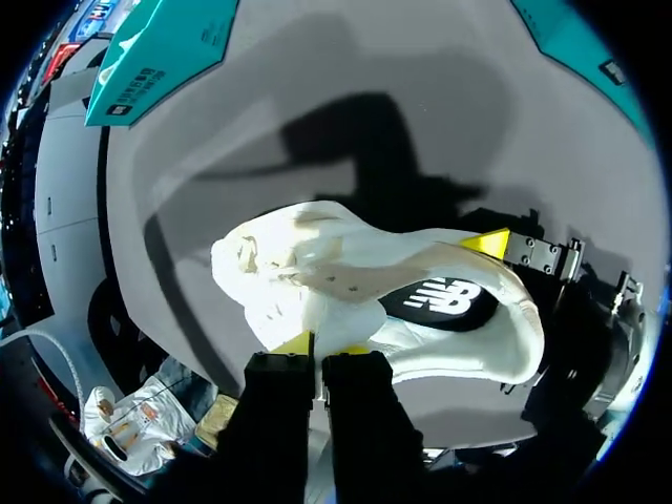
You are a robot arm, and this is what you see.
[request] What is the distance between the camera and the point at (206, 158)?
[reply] approximately 0.242 m
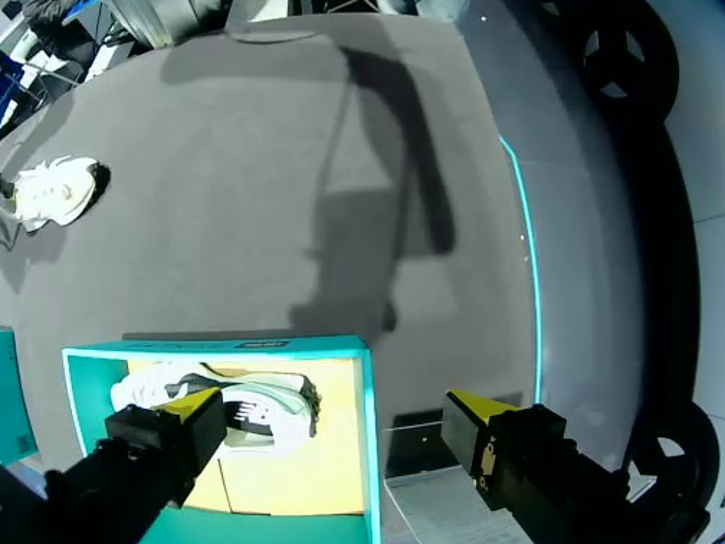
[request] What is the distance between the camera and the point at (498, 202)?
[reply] approximately 0.443 m
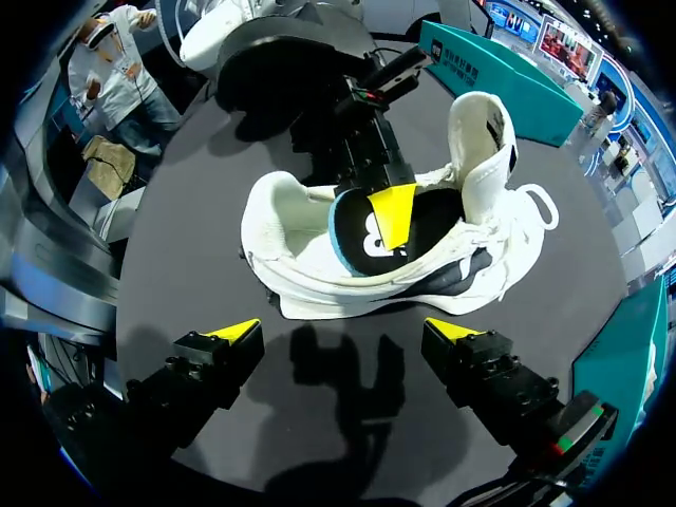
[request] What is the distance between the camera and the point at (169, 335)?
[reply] approximately 0.176 m
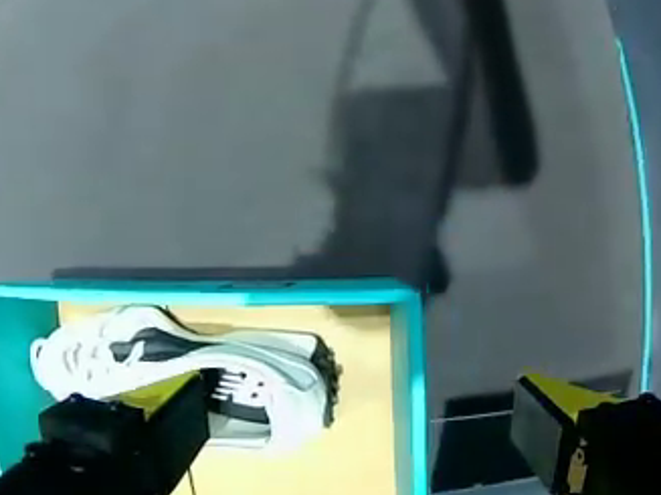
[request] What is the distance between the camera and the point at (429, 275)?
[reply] approximately 0.381 m
